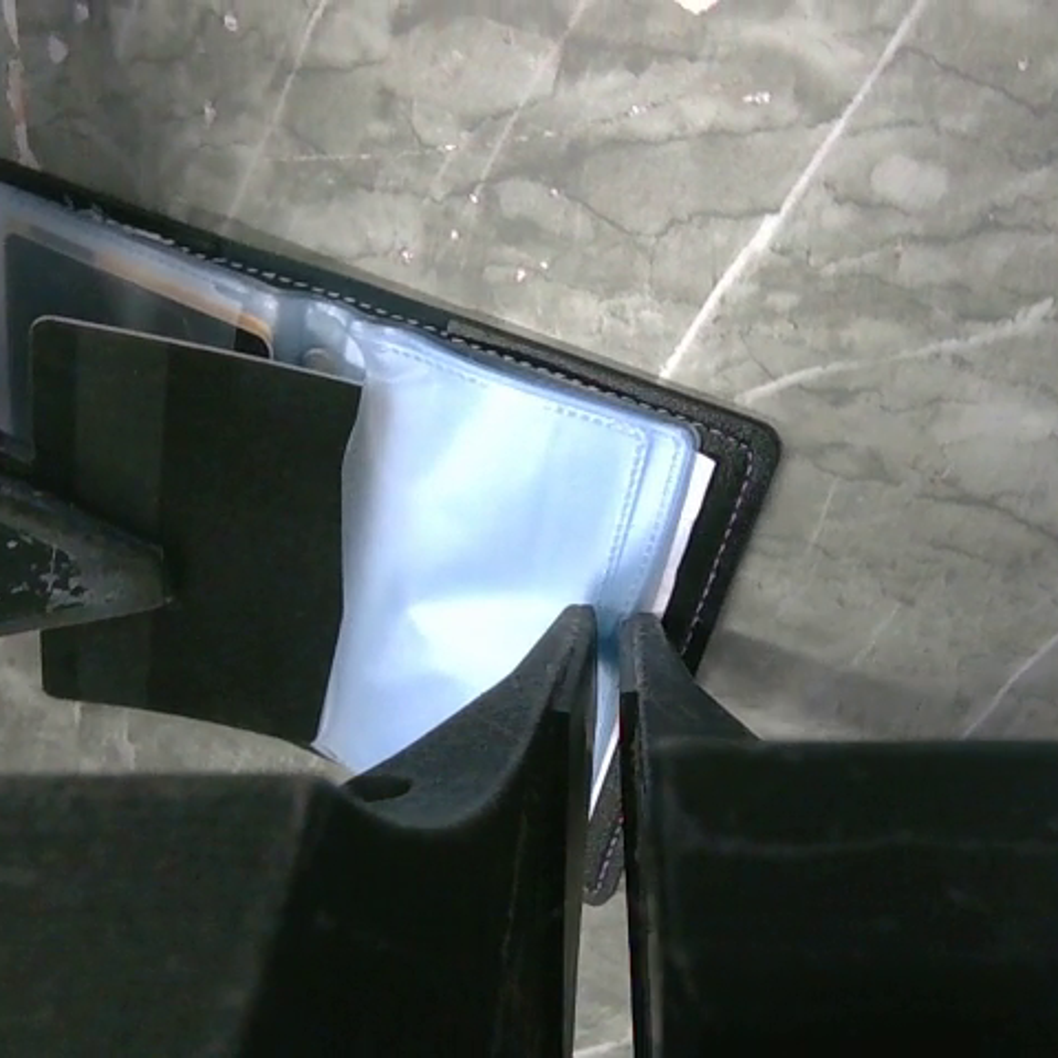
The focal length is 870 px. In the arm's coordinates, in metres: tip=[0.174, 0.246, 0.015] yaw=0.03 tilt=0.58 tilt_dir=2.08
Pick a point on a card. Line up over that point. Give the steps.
Card: pixel (190, 532)
Spot straight below the gripper: (636, 605)
Offset right in the image ~ -0.081 m
Offset up in the image ~ 0.010 m
Image right, in the arm's axes = (cos(yaw), sin(yaw)) = (cos(0.03), sin(0.03)) = (1.000, 0.030)
Image up, in the arm's axes = (-sin(yaw), cos(yaw)) = (-0.030, 1.000)
Move = offset right * image right + offset up * image up = -0.081 * (1.000, 0.030) + 0.010 * (-0.030, 1.000) = (-0.081, 0.008) m
New position = tip + move = (0.174, 0.246) + (-0.081, 0.008) = (0.093, 0.254) m
Length of the move = sqrt((-0.081)**2 + 0.008**2) = 0.081 m
Lined up to begin with (within 0.02 m)? 0.081 >= 0.02, so no
